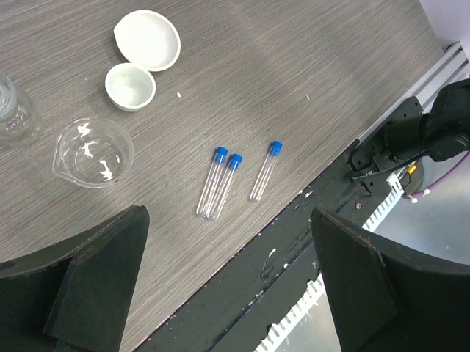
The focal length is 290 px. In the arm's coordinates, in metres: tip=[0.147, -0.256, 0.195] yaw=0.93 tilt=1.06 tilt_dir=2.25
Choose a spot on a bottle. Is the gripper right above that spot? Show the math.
Bottle: at (10, 110)
Where the gripper would land: (162, 213)
Error right in the image ~ -0.120 m
Error up in the image ~ 0.069 m
Image right, in the arm's axes = (cos(yaw), sin(yaw)) = (cos(0.93), sin(0.93)) = (0.598, 0.802)
Image up, in the arm's axes = (-sin(yaw), cos(yaw)) = (-0.802, 0.598)
Move = error right * image right + error up * image up = -0.120 * (0.598, 0.802) + 0.069 * (-0.802, 0.598) = (-0.127, -0.055) m
Goal = tip + move = (0.147, -0.256) + (-0.127, -0.055) = (0.020, -0.311) m
Distance to move = sqrt((-0.127)**2 + (-0.055)**2) = 0.138 m
Lined up (within 0.02 m)? 0.138 >= 0.02, so no
